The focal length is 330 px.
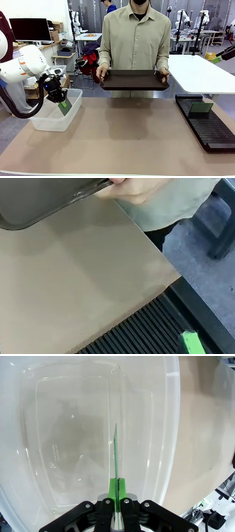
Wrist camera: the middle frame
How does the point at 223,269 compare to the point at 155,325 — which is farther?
the point at 223,269

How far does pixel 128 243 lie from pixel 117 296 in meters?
0.106

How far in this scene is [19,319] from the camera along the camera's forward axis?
51.9cm

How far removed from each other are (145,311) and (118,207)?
0.711ft

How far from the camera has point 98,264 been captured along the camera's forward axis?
57.8 centimetres

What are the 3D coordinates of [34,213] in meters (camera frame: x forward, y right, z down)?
(0.390, -0.101, -0.064)

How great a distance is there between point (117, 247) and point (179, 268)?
39.29 inches

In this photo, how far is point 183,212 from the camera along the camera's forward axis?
721 mm

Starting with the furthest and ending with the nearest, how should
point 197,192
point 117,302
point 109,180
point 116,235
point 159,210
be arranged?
1. point 159,210
2. point 197,192
3. point 116,235
4. point 117,302
5. point 109,180

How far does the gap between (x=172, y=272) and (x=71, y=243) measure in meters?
0.189

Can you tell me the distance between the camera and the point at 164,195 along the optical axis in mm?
667

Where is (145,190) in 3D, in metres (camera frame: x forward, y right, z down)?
(0.409, 0.036, -0.095)

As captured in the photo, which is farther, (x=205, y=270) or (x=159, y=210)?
(x=205, y=270)

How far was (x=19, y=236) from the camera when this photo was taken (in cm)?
58.1

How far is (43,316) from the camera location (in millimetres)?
527

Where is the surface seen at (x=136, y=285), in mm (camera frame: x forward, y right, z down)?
(569, 33, 34)

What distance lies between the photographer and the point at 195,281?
1.526m

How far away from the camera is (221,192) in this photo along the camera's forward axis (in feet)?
4.603

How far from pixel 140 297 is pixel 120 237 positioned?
0.120 m

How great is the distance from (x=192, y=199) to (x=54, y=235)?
0.299m

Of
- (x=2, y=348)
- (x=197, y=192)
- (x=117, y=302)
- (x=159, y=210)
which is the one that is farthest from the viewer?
(x=159, y=210)

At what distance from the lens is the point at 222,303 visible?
149.6 cm
